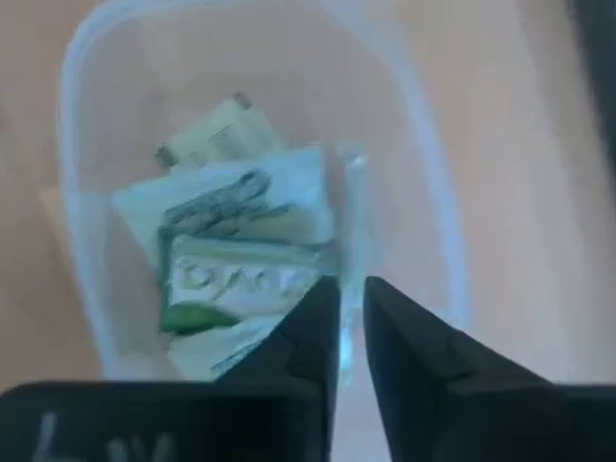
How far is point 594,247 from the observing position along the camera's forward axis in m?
0.211

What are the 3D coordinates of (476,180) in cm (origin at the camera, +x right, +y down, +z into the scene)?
(7.5, -2.2, 18.5)

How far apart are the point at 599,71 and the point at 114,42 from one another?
0.216 m

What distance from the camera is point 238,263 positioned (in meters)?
0.124

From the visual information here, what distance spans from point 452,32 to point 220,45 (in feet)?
0.330

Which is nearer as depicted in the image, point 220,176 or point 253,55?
point 220,176

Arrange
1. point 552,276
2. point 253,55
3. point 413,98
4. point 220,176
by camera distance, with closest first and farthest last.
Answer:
point 220,176, point 253,55, point 413,98, point 552,276

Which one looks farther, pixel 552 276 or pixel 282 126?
pixel 552 276

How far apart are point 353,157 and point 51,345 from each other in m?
0.123

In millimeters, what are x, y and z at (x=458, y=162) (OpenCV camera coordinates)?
(65, -30, 182)

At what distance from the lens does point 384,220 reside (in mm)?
169

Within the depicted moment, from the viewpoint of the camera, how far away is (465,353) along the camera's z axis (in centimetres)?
6.6

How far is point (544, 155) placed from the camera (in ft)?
0.650

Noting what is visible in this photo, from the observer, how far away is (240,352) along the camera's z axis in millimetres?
130

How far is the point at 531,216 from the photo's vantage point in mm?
197

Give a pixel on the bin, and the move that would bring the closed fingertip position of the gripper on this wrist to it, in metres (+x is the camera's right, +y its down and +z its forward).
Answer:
(86, 268), offset (-0.081, -0.006, 0.024)

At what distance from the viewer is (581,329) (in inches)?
8.28

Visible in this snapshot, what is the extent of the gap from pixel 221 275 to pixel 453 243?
0.107m
